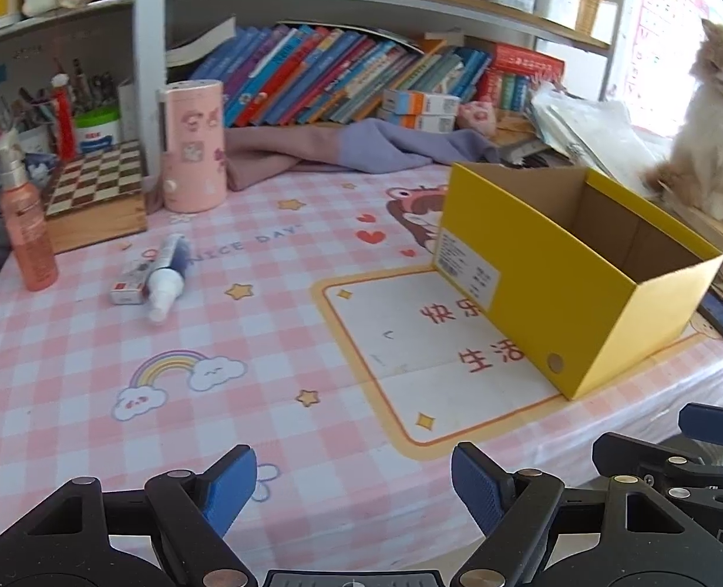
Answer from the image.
[request] In terms of distance to the camera, which is greater: the pink cylinder at [193, 147] or the white cap at [167, 282]?
[reply] pink cylinder
[request] Give the depth of the pink spray bottle at [29, 223] relative to the camera. (Unit: cm) A rough figure will do. Leave out the unit.
[reply] 33
[request] the yellow cardboard box at [578, 300] further from lens than the purple cloth at [355, 147]
Write 1 for yes and 0 for no.
[reply] 0
